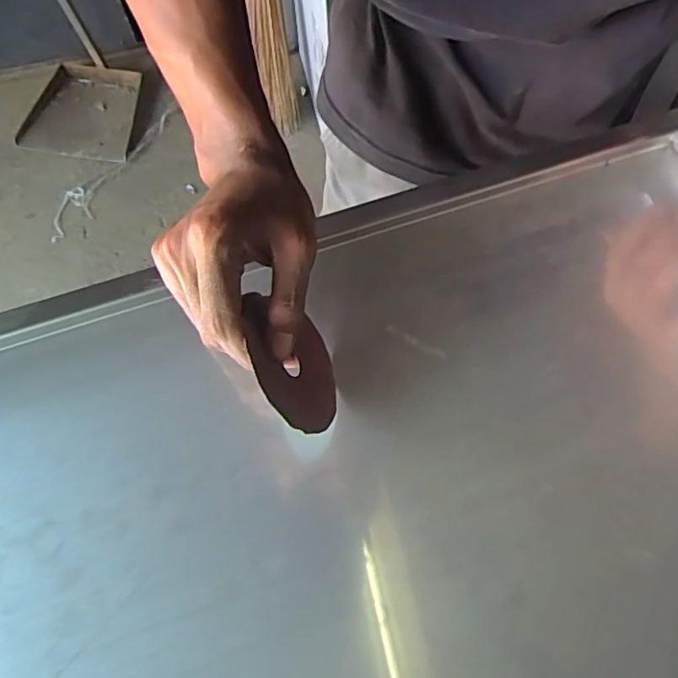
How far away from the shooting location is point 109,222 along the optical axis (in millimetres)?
1385

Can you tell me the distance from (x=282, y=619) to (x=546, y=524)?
155 millimetres

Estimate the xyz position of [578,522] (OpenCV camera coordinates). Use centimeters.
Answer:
(13.5, 10.3, 30.9)

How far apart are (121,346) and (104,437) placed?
0.219 ft

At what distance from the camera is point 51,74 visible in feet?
5.09

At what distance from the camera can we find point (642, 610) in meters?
0.29

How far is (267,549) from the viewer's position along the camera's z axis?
12.25 inches

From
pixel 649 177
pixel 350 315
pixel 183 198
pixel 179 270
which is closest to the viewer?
pixel 179 270

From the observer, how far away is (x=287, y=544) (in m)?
0.31

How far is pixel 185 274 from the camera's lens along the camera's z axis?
28.6 centimetres

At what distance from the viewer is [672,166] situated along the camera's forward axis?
414 millimetres

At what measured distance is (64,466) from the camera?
331mm

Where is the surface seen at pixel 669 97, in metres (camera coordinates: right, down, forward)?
(0.250, -0.183, 0.415)

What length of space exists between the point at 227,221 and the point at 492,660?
0.26 metres

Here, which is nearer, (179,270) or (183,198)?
(179,270)

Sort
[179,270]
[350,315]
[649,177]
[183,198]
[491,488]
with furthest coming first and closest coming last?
[183,198] > [649,177] > [350,315] > [491,488] > [179,270]

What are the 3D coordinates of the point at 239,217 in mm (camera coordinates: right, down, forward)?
(-51, -62, 281)

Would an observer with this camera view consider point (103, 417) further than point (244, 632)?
Yes

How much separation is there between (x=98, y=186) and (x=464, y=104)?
4.056ft

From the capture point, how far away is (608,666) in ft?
0.93

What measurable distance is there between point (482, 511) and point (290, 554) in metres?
0.11

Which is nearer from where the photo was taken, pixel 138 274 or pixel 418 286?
pixel 138 274

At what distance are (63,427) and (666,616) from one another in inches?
14.17
